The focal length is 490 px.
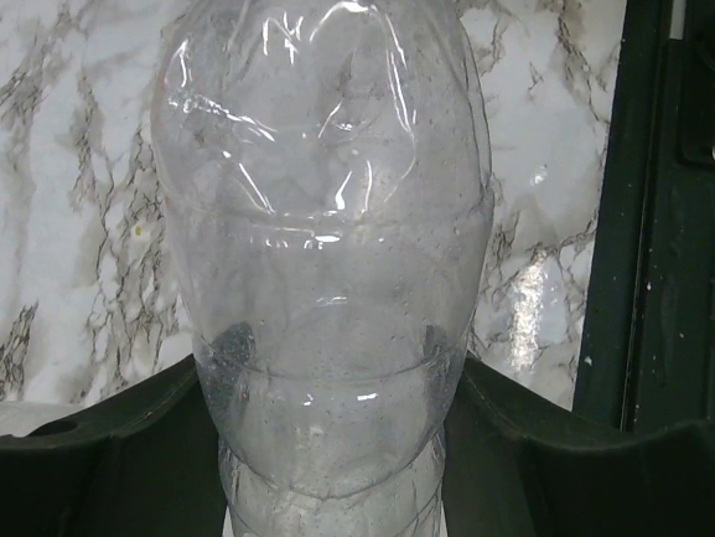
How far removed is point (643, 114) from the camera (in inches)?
14.55

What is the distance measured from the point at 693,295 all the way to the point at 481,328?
5.72 inches

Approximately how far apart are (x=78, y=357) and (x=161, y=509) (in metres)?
0.302

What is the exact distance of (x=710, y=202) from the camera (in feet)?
1.121

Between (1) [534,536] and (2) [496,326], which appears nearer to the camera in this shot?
(1) [534,536]

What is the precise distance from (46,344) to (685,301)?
44.2cm

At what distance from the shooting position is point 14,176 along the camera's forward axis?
379 millimetres

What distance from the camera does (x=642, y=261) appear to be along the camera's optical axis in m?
0.337

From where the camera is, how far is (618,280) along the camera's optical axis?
33.3 centimetres

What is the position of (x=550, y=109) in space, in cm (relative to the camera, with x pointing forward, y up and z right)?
(36.9, 12.1, 14.7)

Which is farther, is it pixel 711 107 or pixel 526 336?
pixel 711 107

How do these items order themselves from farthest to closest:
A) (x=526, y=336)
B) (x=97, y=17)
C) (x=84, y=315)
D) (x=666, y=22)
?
(x=97, y=17), (x=666, y=22), (x=84, y=315), (x=526, y=336)

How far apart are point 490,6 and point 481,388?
396mm

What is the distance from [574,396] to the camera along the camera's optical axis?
1.014ft

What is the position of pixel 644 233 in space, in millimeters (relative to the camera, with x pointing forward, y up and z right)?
(344, 25, 205)

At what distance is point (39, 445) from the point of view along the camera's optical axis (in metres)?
0.060

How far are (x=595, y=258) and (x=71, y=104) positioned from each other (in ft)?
1.394

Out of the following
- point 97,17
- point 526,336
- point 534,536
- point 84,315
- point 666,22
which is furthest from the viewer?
point 97,17

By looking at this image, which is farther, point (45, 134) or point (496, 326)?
point (45, 134)

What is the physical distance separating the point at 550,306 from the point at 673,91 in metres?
0.201

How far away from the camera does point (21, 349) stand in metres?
0.338

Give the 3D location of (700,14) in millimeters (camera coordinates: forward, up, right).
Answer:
(374, 196, 265)

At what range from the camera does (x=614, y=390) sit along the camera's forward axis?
0.313 meters
